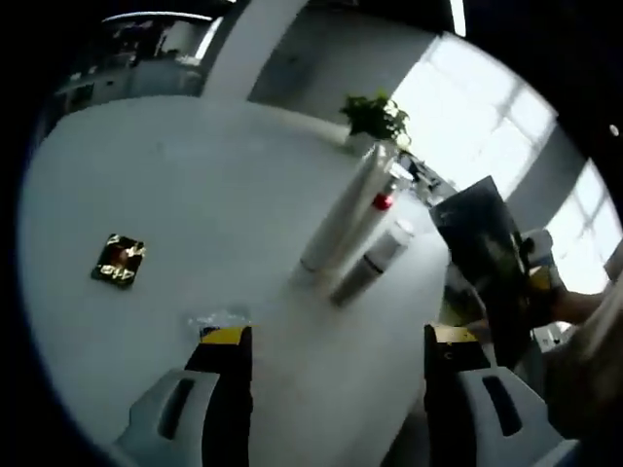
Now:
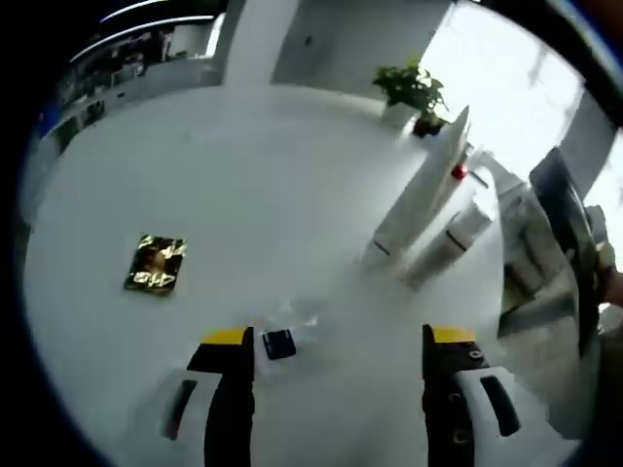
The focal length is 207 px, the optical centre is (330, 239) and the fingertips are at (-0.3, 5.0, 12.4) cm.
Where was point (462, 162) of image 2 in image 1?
[387, 194]
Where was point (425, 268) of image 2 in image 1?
[348, 287]
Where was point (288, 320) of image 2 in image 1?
[223, 322]
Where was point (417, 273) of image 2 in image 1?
[340, 292]
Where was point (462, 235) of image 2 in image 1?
[378, 260]
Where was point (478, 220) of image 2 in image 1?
[392, 246]
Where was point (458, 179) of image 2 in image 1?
[382, 209]
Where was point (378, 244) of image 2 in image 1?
[303, 263]
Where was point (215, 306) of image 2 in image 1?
[165, 304]
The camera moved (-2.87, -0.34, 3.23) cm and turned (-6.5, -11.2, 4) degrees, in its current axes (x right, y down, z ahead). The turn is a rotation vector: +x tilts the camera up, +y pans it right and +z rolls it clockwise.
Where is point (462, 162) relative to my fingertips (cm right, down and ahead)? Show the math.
Same point in image 1: (387, 194)
Lens distortion: too large to triangulate
Estimated depth ≈ 16.3 cm
Right of the camera ≈ 13.0 cm
Down from the camera ≈ -7.5 cm
Offset = (right, down, depth) - fingertips = (13.0, -7.5, 16.3) - (-0.3, 5.0, 12.4) = (13.3, -12.5, 3.9) cm
If I closed now, would that point be between the fingertips? no
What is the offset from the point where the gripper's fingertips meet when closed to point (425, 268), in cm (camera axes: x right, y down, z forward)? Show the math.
Same point in image 1: (348, 287)
Lens distortion: too large to triangulate
Estimated depth ≈ 19.2 cm
Right of the camera ≈ 9.6 cm
Down from the camera ≈ 2.9 cm
Offset = (right, down, depth) - fingertips = (9.6, 2.9, 19.2) - (-0.3, 5.0, 12.4) = (9.9, -2.1, 6.8) cm
If I closed now, would that point be between the fingertips? no
